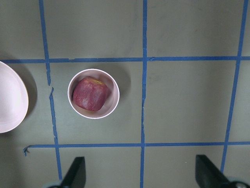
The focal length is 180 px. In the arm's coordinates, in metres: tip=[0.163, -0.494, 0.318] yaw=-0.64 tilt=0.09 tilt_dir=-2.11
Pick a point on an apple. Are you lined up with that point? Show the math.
Apple: pixel (89, 94)
Going straight down, the gripper lands at: (130, 93)
Error right in the picture ≈ -0.093 m
Error up in the picture ≈ 0.011 m
Picture right, in the arm's axes = (cos(yaw), sin(yaw)) = (cos(-0.64), sin(-0.64)) = (0.802, -0.597)
Picture up, in the arm's axes = (-sin(yaw), cos(yaw)) = (0.597, 0.802)
Move = error right · picture right + error up · picture up = -0.093 · (0.802, -0.597) + 0.011 · (0.597, 0.802) = (-0.068, 0.064) m
New position = tip + move = (0.163, -0.494) + (-0.068, 0.064) = (0.095, -0.430) m
Length of the move = √((-0.068)² + 0.064²) = 0.093 m
Lined up (within 0.02 m)? 0.093 ≥ 0.02, so no
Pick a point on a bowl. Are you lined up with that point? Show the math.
Bowl: pixel (114, 98)
Going straight down, the gripper lands at: (130, 93)
Error right in the picture ≈ -0.040 m
Error up in the picture ≈ -0.008 m
Picture right, in the arm's axes = (cos(yaw), sin(yaw)) = (cos(-0.64), sin(-0.64)) = (0.802, -0.597)
Picture up, in the arm's axes = (-sin(yaw), cos(yaw)) = (0.597, 0.802)
Move = error right · picture right + error up · picture up = -0.040 · (0.802, -0.597) + (-0.008) · (0.597, 0.802) = (-0.037, 0.017) m
New position = tip + move = (0.163, -0.494) + (-0.037, 0.017) = (0.126, -0.477) m
Length of the move = √((-0.037)² + 0.017²) = 0.041 m
Lined up (within 0.02 m)? 0.041 ≥ 0.02, so no
